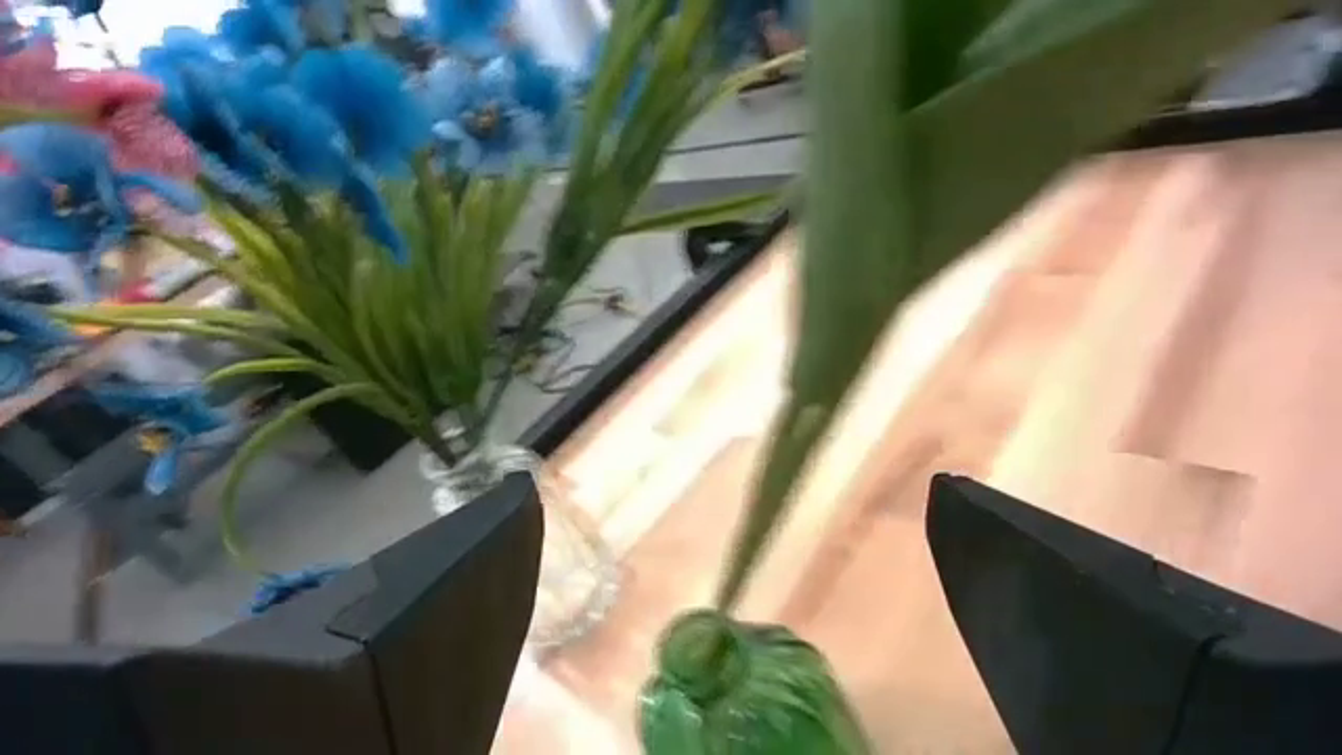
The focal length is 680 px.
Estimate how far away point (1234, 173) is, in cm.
39.5
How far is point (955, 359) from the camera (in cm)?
37.4
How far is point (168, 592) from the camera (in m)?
2.41
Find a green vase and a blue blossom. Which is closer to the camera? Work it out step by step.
Green vase: pixel (743, 695), depth ≈ 20.4 cm
Blue blossom: pixel (347, 80), depth ≈ 16.5 cm
Compare the depths: 16.5 < 20.4
Closer to the camera: blue blossom
